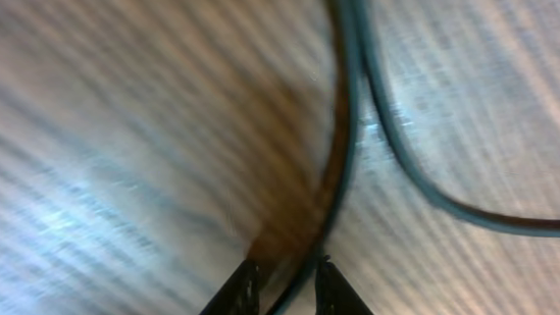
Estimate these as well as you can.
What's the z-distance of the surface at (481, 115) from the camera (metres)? Close to 0.083 m.
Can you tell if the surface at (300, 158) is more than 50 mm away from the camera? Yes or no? Yes.
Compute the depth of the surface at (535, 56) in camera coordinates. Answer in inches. Roughly 3.1 in from the viewpoint.
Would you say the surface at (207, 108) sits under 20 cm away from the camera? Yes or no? Yes.
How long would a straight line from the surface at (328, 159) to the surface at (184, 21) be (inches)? Around 1.8 in.
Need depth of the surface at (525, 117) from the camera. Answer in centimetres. The depth is 8.4 cm.
